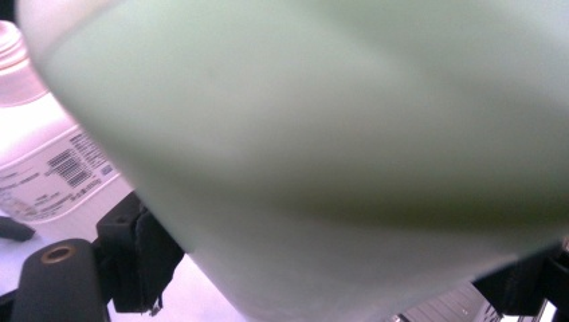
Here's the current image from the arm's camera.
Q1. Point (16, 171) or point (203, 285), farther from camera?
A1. point (203, 285)

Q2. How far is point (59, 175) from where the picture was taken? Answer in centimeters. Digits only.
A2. 16.6

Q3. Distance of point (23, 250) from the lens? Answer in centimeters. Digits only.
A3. 27.9

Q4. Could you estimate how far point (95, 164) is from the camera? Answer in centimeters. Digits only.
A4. 18.1

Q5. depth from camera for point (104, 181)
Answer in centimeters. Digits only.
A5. 19.3

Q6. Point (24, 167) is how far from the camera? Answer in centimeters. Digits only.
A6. 15.0

